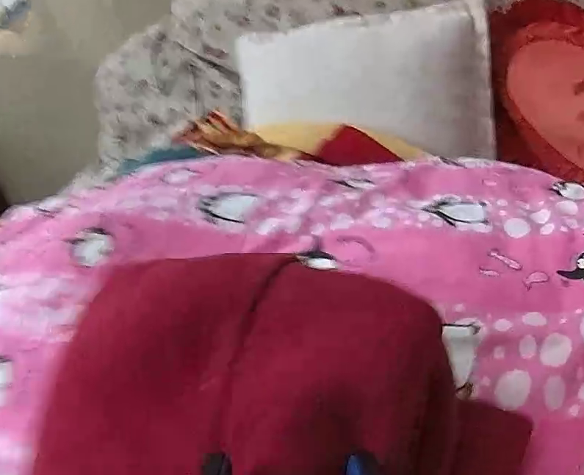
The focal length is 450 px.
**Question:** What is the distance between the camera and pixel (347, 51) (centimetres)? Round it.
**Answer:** Roughly 64 cm from the viewpoint.

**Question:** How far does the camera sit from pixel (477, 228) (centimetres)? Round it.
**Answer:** 29 cm or so.

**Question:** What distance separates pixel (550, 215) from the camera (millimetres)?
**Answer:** That's 290 mm.

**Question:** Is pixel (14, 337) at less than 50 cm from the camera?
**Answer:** yes

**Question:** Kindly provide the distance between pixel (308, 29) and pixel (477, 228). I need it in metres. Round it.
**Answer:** I get 0.54 m.

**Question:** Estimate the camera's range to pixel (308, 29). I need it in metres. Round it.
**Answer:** It's roughly 0.70 m from the lens.

